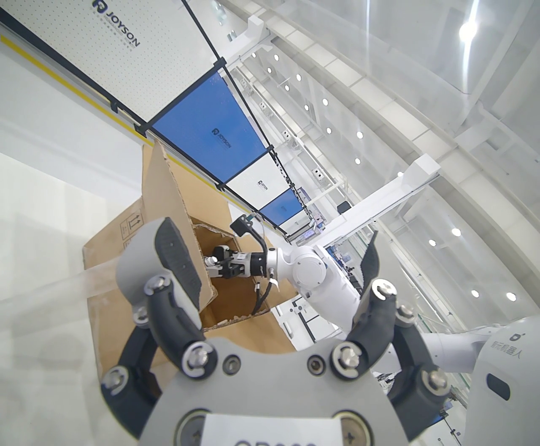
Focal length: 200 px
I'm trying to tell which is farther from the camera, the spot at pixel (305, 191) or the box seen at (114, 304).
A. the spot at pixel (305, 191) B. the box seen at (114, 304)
A

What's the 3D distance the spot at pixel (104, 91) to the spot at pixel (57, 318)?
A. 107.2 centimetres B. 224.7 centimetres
B

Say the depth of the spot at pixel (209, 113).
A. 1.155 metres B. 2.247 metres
B

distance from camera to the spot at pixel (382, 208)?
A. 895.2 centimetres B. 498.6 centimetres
B

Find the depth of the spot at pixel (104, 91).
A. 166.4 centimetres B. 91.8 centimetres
A

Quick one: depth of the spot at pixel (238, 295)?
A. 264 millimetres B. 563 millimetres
B

